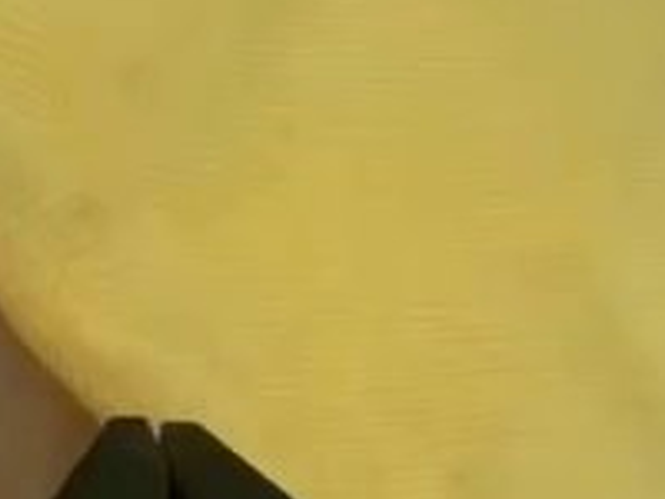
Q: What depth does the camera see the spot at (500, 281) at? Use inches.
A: Somewhere near 8.5 inches.
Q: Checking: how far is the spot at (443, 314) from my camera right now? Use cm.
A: Around 20.6 centimetres.
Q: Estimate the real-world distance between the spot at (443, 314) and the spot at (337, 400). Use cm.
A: I'd say 2.9 centimetres.
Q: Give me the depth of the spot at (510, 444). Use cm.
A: It's 21.1 centimetres away.
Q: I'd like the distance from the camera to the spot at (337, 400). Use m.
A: Maybe 0.188 metres.
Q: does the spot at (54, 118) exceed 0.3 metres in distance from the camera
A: No.
